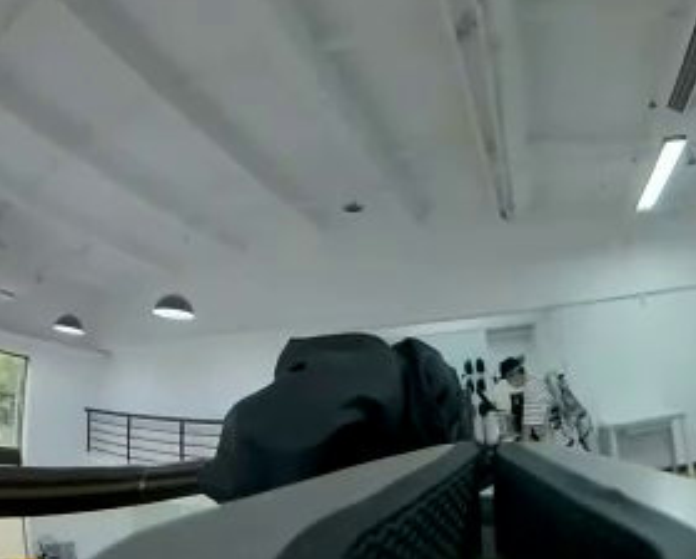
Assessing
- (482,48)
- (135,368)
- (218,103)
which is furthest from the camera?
(135,368)

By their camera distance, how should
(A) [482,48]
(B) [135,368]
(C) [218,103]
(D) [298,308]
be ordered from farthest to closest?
1. (B) [135,368]
2. (D) [298,308]
3. (C) [218,103]
4. (A) [482,48]

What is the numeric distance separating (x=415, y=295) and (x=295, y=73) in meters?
2.922

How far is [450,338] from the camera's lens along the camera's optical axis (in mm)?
5759

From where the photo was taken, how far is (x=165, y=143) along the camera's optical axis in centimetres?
382.9

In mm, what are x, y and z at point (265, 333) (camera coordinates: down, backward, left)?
(738, -5449, 1149)

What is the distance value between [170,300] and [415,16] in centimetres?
402.0

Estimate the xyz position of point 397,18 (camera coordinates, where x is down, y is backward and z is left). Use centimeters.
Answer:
(-180.4, -230.5, -23.8)

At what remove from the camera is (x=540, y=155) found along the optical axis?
325.1 cm

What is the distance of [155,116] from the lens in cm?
345.7

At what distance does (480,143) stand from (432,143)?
0.551m

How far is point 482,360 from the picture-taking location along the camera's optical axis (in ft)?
17.811

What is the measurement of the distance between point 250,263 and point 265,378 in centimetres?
167.5

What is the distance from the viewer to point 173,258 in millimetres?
6005

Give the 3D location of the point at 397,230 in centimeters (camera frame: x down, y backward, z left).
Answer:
(-65.1, -502.5, -64.6)

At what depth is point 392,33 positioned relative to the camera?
242.9cm

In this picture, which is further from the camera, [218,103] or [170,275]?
[170,275]

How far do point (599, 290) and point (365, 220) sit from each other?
3203 millimetres

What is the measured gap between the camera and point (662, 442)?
2824 millimetres

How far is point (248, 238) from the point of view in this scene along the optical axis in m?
5.796

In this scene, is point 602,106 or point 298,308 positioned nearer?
point 602,106

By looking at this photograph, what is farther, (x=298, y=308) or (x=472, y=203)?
(x=298, y=308)

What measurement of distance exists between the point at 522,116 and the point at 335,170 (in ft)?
7.158
